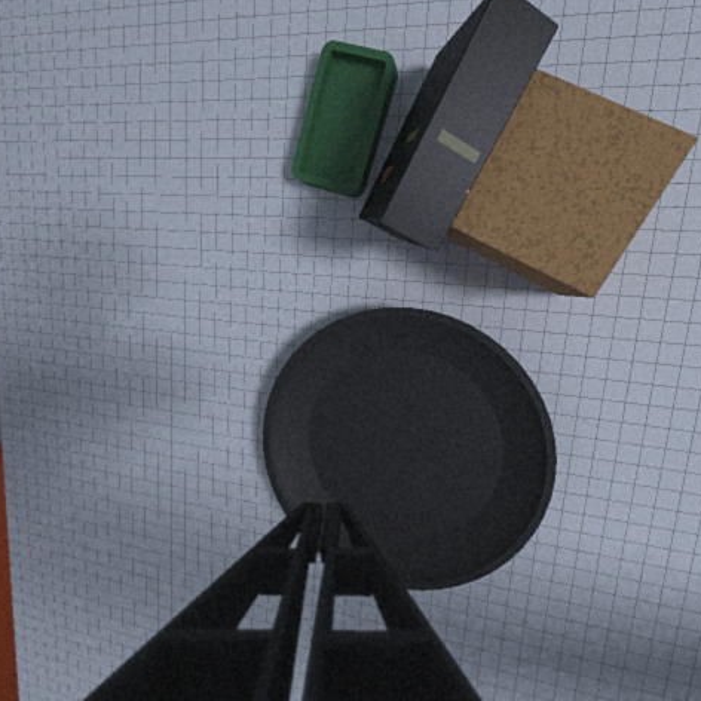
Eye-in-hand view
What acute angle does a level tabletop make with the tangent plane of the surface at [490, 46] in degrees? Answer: Approx. 23 deg.
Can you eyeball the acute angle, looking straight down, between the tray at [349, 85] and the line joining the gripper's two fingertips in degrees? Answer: Approx. 72 deg.
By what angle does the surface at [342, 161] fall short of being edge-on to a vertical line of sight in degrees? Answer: Approx. 90 deg.
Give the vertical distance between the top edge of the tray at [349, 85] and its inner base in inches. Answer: Approx. 0.3 in.
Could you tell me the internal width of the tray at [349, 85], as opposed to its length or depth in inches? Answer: Approx. 1.3 in.
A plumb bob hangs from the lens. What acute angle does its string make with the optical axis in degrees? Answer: Approx. 17 deg.
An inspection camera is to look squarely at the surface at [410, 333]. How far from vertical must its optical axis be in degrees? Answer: Approx. 27 deg.
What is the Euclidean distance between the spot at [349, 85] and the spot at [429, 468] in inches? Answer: Approx. 8.8 in.
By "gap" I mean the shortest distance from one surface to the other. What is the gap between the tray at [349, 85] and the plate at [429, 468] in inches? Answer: Approx. 2.6 in.
